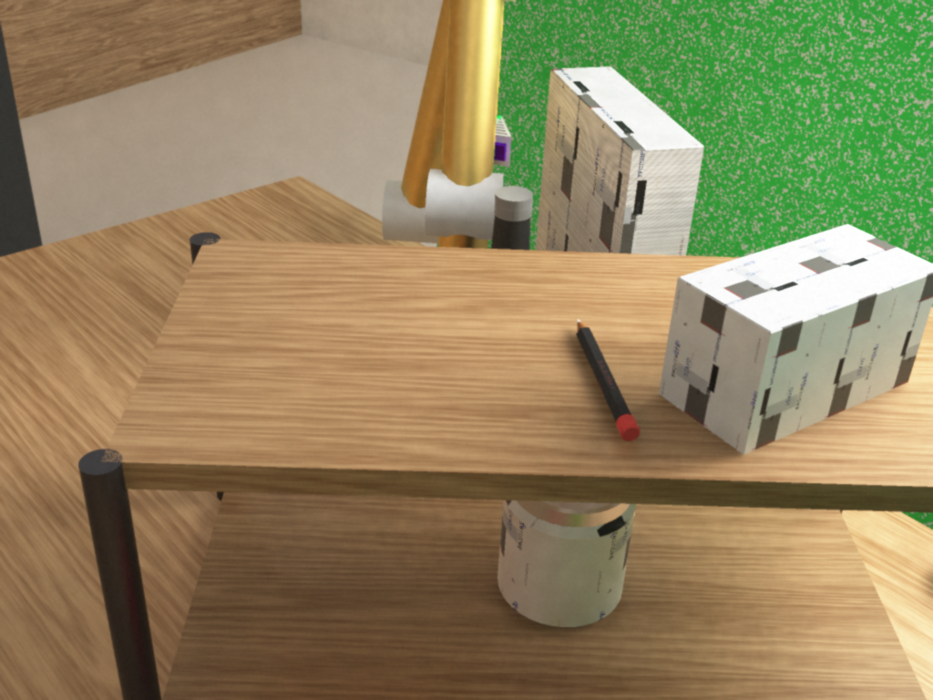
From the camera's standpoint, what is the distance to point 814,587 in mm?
782

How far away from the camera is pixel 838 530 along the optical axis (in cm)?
83.6

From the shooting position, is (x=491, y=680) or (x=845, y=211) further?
(x=845, y=211)

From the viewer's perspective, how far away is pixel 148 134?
12.478ft

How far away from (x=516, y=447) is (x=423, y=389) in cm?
7.2

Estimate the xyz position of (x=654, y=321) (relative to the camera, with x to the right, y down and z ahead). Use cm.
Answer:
(11.9, -1.8, 67.6)

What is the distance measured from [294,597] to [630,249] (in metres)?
0.362

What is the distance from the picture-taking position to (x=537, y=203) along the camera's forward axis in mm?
1483

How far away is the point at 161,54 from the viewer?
431.8 centimetres

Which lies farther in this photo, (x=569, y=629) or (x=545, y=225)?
(x=545, y=225)

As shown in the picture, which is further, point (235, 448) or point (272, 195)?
point (272, 195)

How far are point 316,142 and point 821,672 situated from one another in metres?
3.324

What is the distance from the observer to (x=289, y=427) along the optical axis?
0.564m

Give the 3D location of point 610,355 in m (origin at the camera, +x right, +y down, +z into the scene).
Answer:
(0.086, 0.004, 0.638)

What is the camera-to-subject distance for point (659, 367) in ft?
2.064

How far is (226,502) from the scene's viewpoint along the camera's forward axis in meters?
0.835

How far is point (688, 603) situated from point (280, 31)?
14.771ft
